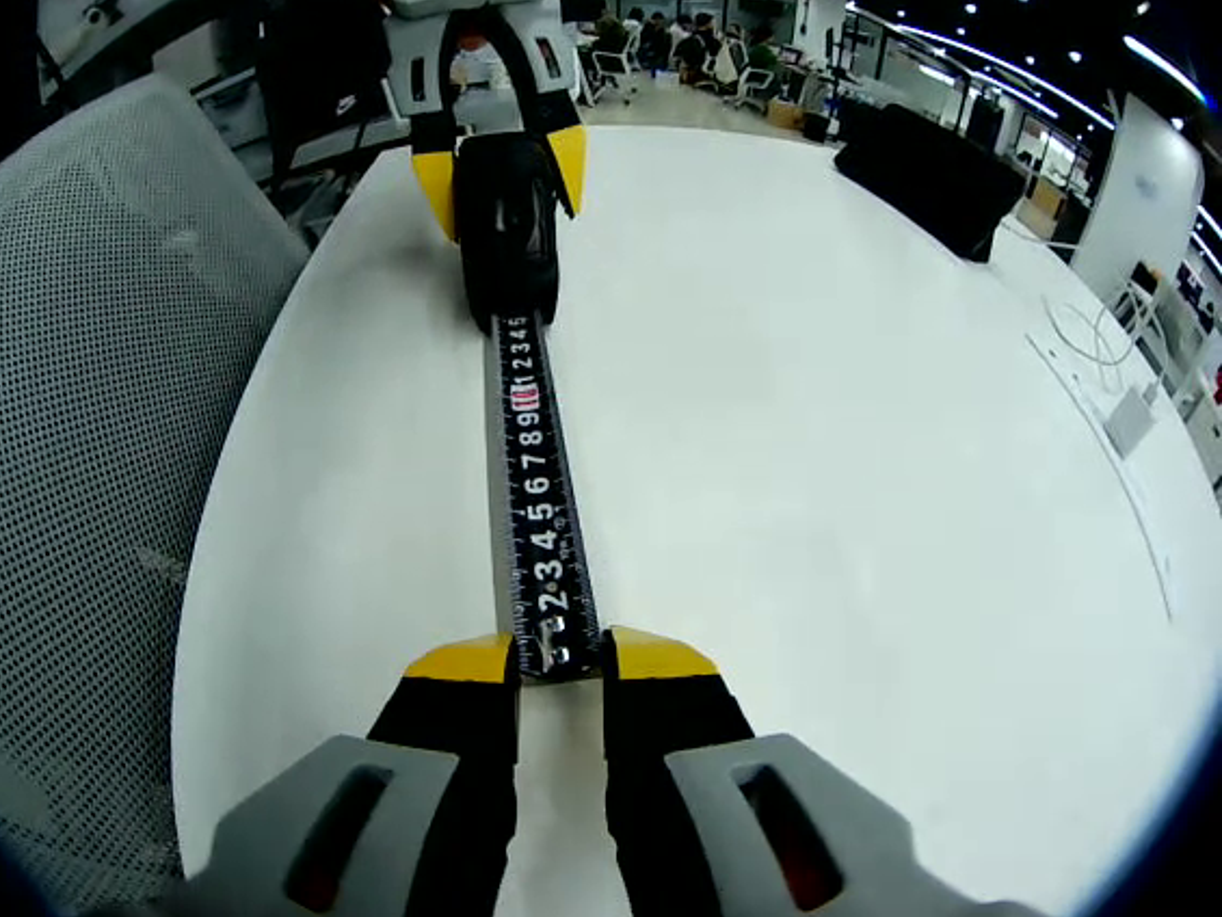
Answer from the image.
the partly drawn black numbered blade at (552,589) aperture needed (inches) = 0.8
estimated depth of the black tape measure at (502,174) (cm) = 17.6
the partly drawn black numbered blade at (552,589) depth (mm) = 126
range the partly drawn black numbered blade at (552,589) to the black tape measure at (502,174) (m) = 0.162
